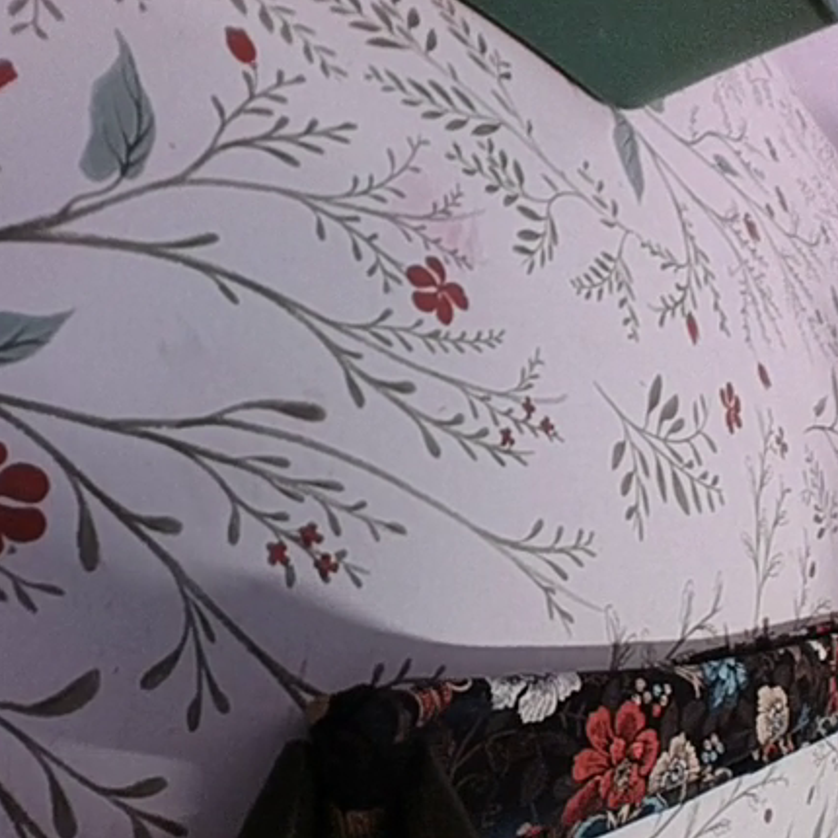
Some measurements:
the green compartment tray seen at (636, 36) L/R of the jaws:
Right
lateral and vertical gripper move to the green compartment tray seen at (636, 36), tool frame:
Right 3.1 in, then up 4.8 in
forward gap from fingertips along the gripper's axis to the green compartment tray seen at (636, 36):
4.8 in
